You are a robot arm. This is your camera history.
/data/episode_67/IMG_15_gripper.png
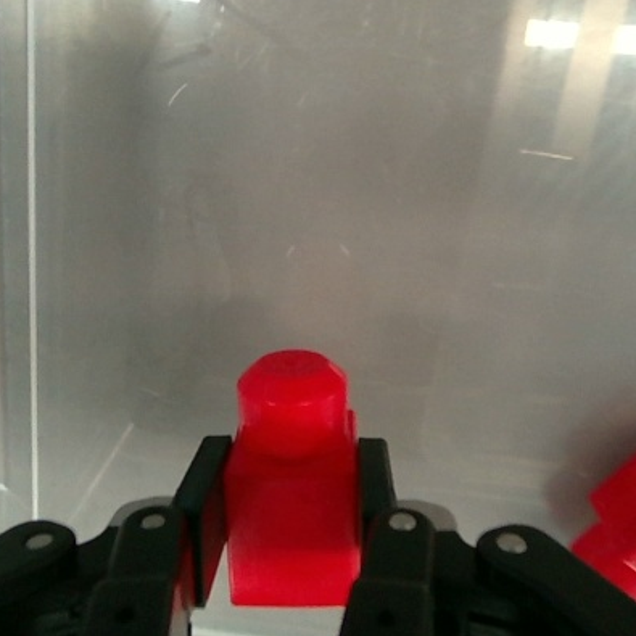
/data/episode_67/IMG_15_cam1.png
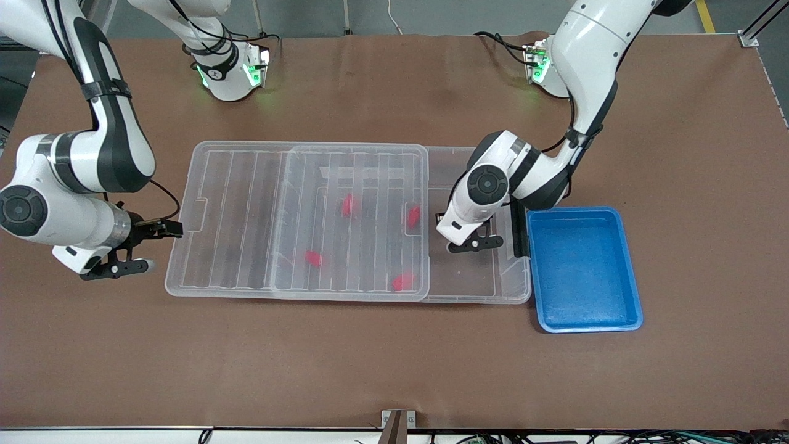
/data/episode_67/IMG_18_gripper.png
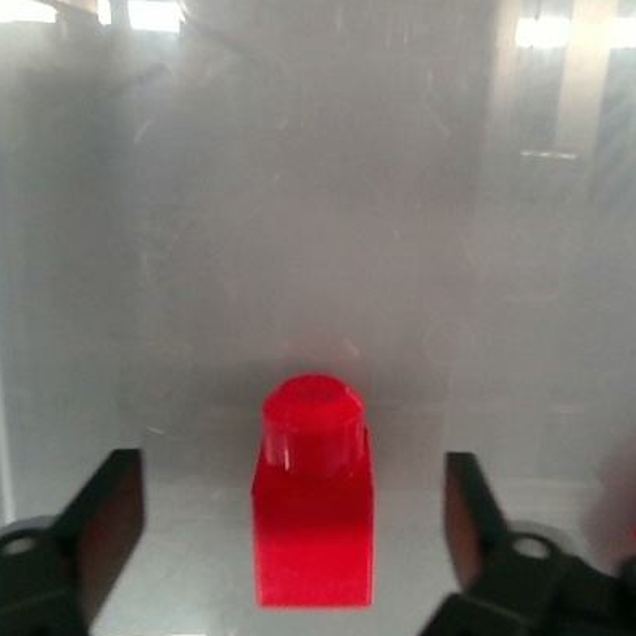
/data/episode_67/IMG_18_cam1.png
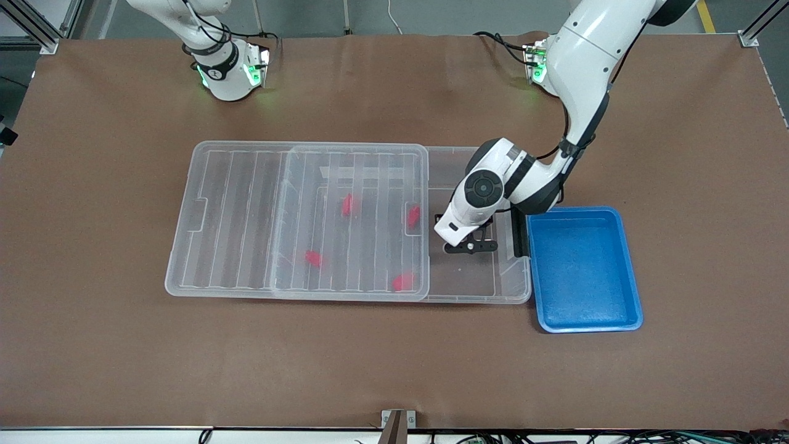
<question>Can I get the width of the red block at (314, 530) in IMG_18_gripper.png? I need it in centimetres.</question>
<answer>2.9 centimetres</answer>
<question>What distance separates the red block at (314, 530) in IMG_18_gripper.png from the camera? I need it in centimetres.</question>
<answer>14.7 centimetres</answer>
